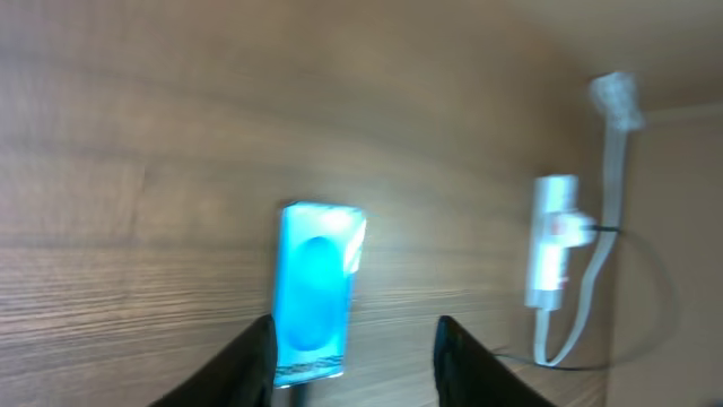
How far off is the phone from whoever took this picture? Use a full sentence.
In camera coordinates, the phone has a depth of 30.3 centimeters.

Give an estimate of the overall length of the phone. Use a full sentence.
The longest measurement of the phone is around 14.5 centimeters.

